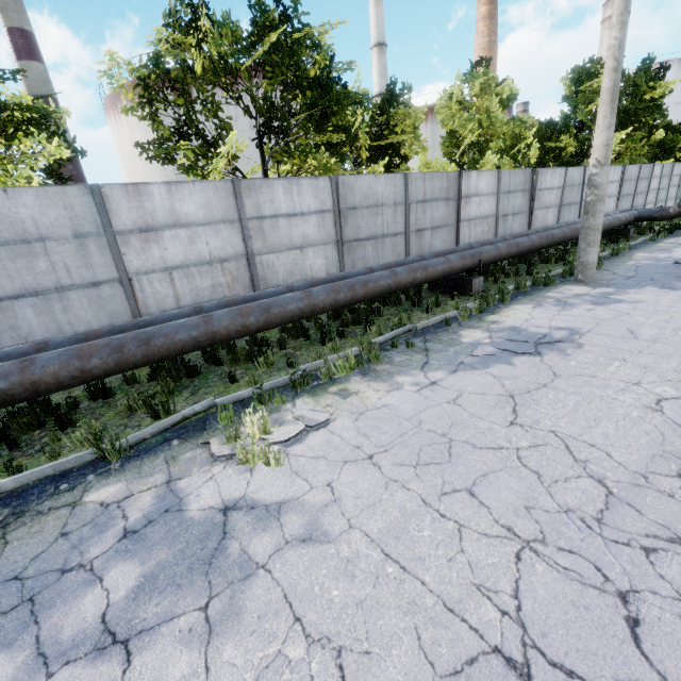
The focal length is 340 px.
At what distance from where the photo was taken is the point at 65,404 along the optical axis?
18.8ft

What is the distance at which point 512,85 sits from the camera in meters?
23.6

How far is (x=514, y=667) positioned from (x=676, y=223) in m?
24.4

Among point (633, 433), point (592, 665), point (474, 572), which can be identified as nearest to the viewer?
point (592, 665)

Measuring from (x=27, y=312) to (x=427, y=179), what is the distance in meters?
11.7

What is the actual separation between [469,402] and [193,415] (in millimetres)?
4089

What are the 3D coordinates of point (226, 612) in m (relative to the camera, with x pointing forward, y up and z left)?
(2.51, -2.00, 0.84)

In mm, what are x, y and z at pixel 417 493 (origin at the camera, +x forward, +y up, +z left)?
(3357, -1506, -761)

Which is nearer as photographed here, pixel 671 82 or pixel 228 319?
pixel 228 319

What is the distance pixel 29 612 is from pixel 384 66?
329 ft

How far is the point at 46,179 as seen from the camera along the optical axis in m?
11.3

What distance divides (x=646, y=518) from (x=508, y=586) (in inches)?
56.1

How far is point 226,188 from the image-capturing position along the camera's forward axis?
324 inches

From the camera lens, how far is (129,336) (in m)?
5.17

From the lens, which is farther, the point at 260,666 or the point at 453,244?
the point at 453,244

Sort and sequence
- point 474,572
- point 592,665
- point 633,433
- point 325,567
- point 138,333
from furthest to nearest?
point 138,333
point 633,433
point 325,567
point 474,572
point 592,665

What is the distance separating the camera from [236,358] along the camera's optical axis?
7020 mm

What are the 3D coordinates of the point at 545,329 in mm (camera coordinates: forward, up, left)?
(7016, 230, -4220)

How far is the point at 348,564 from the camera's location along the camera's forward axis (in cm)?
275

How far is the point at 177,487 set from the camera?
379cm

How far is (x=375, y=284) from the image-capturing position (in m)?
7.68

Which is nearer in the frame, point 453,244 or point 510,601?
point 510,601

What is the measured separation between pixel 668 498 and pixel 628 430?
1.03 m
